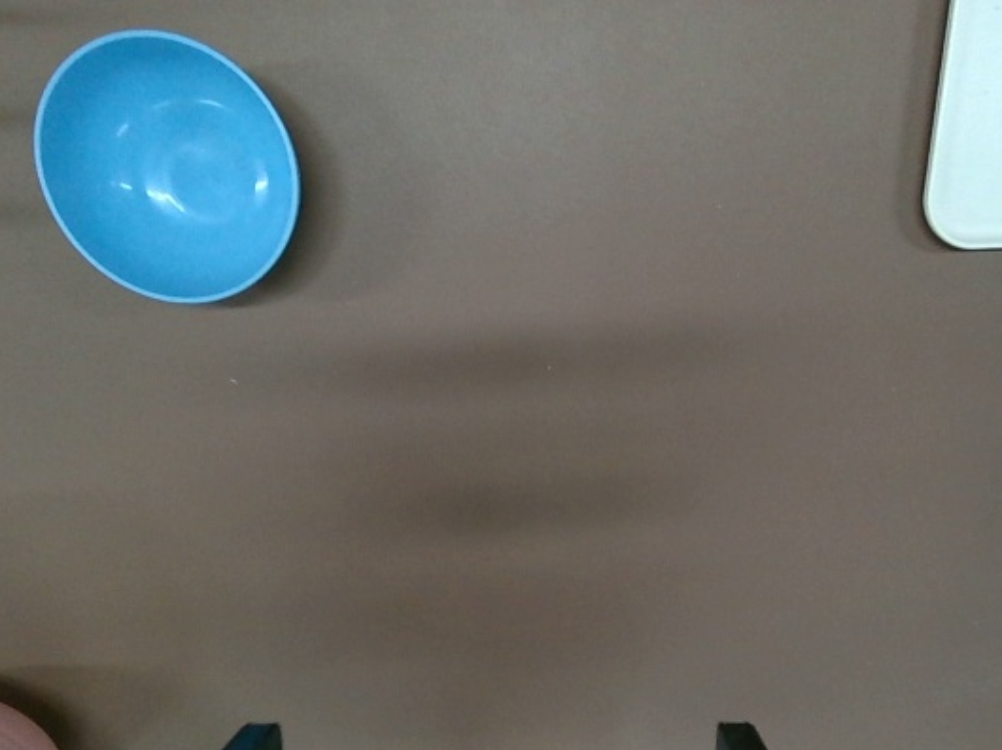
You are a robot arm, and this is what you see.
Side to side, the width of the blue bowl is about 5.2 in.
